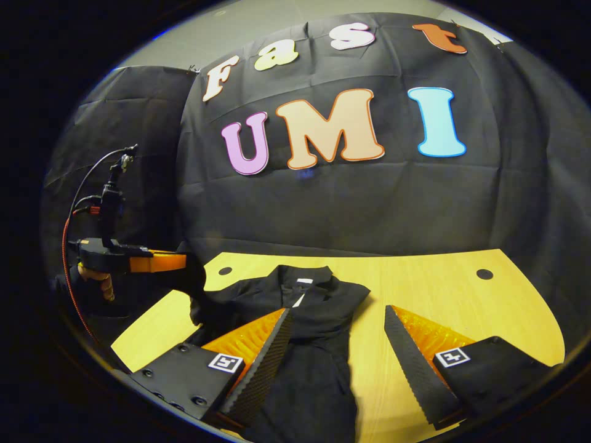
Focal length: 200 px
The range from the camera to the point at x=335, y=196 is 71.3 cm.
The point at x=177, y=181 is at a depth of 105.9 cm.
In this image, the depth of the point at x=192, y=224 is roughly 113.3 cm.
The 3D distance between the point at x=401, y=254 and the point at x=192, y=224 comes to 112.9 cm.
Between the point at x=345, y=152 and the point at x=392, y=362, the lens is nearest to the point at x=392, y=362.
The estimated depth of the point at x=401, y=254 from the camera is 65.4 cm.
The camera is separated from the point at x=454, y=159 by 46.9 cm.
